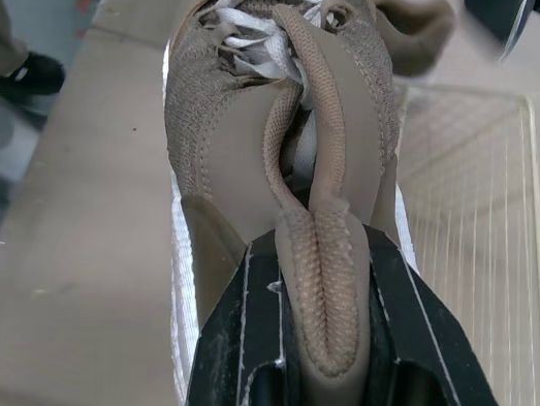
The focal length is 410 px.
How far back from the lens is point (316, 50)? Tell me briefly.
Depth: 10.0 cm.
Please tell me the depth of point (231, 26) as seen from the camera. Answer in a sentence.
It's roughly 14.2 cm from the lens.
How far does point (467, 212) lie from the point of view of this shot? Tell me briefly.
Maybe 41.1 cm.
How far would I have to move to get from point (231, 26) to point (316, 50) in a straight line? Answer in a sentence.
They're about 5.4 cm apart.
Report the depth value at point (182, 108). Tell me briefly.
About 12.3 cm.
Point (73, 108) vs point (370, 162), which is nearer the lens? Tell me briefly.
Closer: point (370, 162)
